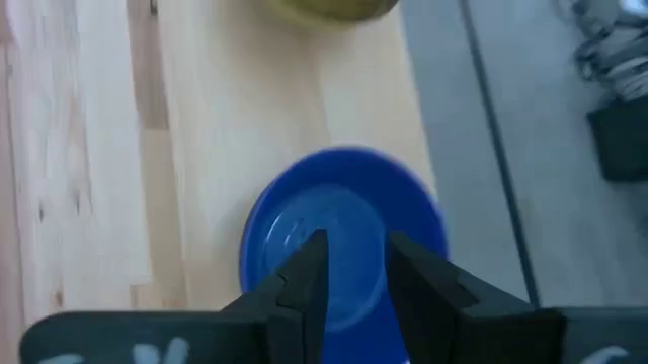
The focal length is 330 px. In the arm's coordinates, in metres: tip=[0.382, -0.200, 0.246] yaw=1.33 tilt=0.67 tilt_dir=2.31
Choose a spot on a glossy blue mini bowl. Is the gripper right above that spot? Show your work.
Glossy blue mini bowl: at (344, 228)
Going straight down, the gripper lands at: (278, 241)
Error right in the picture ≈ 0.043 m
Error up in the picture ≈ 0.010 m
Picture right, in the arm's axes = (cos(yaw), sin(yaw)) = (cos(1.33), sin(1.33)) = (0.238, 0.971)
Picture up, in the arm's axes = (-sin(yaw), cos(yaw)) = (-0.971, 0.238)
Move = error right × picture right + error up × picture up = 0.043 × (0.238, 0.971) + 0.010 × (-0.971, 0.238) = (0.001, 0.044) m
Target = tip + move = (0.382, -0.200) + (0.001, 0.044) = (0.383, -0.156) m
Distance to move = √(0.001² + 0.044²) = 0.044 m
Lined up (within 0.02 m)? 0.044 ≥ 0.02, so no
